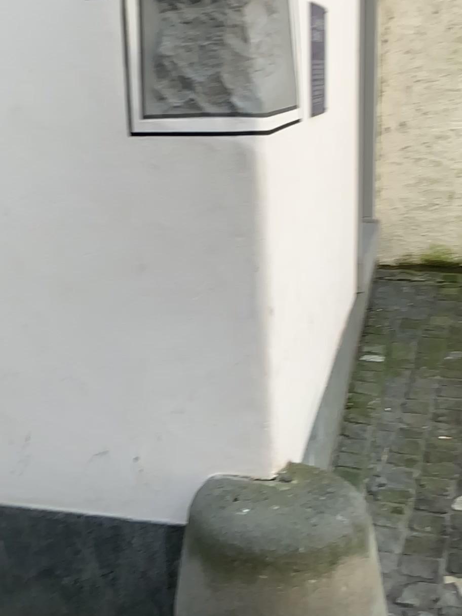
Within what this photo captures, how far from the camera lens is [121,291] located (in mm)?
1759

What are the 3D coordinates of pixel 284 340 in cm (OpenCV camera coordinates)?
(12, 7, 180)

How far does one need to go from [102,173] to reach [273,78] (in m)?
0.42

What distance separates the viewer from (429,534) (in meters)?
2.30

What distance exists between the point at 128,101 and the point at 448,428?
1.79 meters

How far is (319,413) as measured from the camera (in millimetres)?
2739

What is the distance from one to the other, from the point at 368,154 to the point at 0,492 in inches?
107

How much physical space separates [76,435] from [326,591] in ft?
2.21

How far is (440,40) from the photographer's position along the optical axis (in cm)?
436

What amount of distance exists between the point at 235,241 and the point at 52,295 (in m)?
0.46

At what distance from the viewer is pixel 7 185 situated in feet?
5.88

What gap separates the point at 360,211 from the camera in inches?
154

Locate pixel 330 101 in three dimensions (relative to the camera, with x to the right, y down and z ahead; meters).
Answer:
(0.28, -0.59, 2.29)

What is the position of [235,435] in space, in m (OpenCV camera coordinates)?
(0.01, 0.27, 1.74)

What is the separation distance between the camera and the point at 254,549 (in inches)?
60.9

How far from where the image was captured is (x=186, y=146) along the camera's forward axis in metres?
1.62

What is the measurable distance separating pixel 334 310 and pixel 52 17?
3.95 feet

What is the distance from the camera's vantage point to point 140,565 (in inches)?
75.0
